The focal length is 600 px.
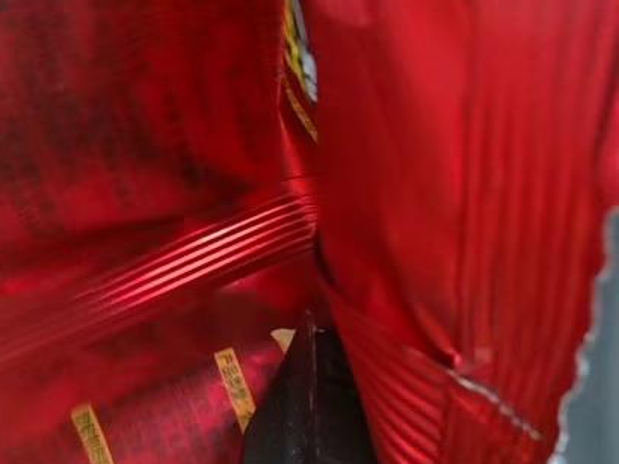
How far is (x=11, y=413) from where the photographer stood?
0.305 feet

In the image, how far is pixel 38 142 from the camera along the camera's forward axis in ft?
0.274

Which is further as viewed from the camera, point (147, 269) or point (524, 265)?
point (147, 269)

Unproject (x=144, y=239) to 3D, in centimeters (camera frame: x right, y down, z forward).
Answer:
(-2.6, 0.1, 9.5)

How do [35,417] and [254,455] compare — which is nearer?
[254,455]

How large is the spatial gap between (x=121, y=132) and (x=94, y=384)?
0.039 meters

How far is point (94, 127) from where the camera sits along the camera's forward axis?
0.277ft

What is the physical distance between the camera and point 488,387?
6.7 cm

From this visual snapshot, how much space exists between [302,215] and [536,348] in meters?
0.049

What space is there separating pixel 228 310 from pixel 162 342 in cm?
1.2

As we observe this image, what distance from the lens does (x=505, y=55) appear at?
6.4cm

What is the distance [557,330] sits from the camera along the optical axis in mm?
60

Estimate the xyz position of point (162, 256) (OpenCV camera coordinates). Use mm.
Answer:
(-23, 4, 94)

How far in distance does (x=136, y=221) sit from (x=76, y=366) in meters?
0.025

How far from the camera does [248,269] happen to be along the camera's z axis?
0.099 metres

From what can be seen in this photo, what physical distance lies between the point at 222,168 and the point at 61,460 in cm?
5.4

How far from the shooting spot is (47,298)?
0.306ft

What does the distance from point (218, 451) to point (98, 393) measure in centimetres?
2.1

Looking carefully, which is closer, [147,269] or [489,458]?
[489,458]

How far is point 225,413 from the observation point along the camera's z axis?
92 mm

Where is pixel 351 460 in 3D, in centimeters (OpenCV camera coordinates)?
(0.5, 2.6, 6.6)
